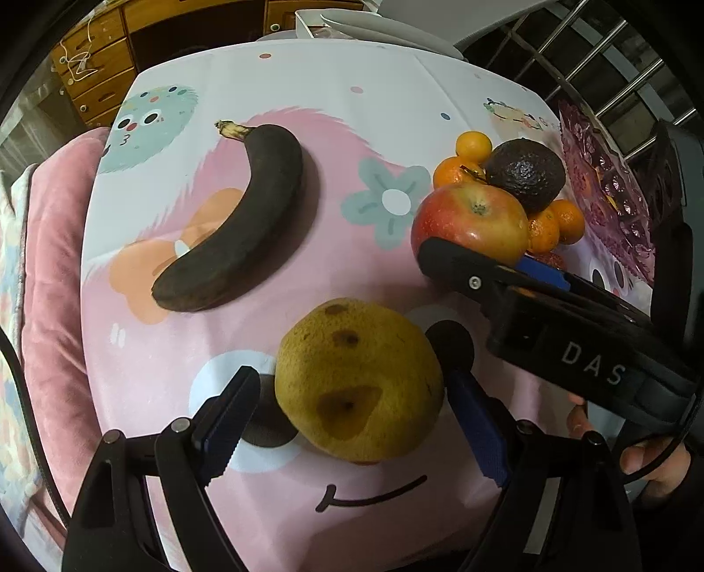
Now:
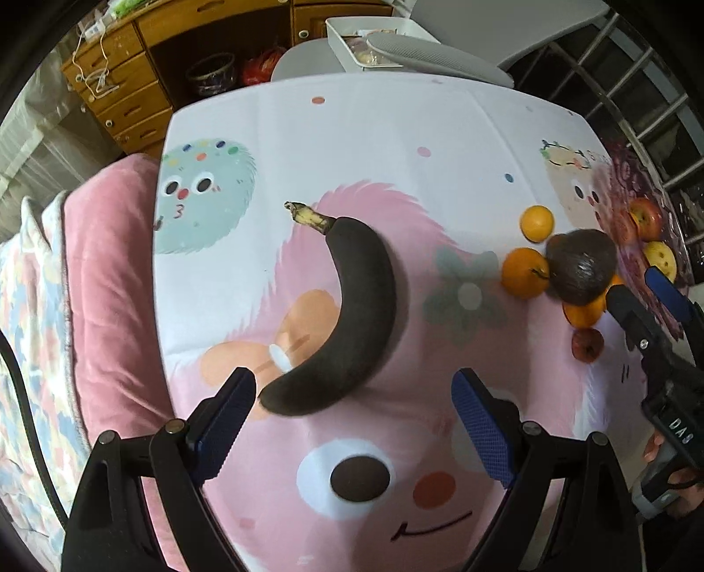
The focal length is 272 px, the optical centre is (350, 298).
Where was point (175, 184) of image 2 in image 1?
[127, 120]
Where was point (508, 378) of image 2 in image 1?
[452, 295]
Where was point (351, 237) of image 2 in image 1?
[267, 135]
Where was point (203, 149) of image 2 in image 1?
[157, 94]
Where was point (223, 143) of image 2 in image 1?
[175, 88]
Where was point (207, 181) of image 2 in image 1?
[154, 115]
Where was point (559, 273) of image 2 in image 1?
[496, 175]
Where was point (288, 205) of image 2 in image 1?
[218, 124]
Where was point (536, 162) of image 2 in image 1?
[477, 110]
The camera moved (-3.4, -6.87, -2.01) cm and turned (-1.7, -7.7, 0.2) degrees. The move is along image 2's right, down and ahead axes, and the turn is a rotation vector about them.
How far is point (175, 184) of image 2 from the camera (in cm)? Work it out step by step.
Same point in image 1: (127, 120)
Lens distortion: too large to triangulate
Estimated depth ~ 18.2 cm
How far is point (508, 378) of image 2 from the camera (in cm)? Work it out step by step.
Same point in image 1: (452, 295)
Lens distortion: too large to triangulate
Estimated depth ~ 17.7 cm
